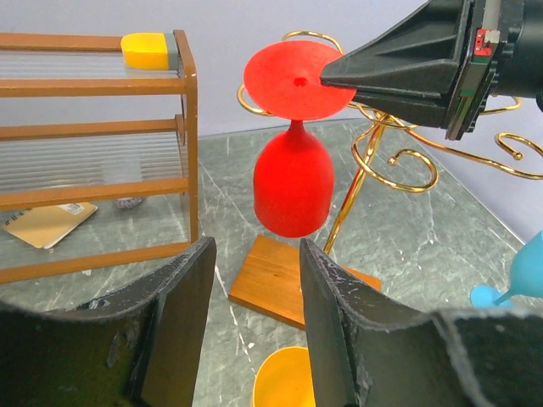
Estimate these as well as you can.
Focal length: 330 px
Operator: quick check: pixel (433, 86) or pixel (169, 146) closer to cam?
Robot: pixel (433, 86)
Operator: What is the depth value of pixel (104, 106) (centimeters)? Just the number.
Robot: 62.1
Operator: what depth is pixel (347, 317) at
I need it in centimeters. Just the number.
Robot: 6.8
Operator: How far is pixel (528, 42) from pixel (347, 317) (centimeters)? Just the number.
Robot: 19.7
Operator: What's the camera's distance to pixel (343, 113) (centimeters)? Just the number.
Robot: 88.3
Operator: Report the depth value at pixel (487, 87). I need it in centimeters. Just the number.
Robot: 18.1
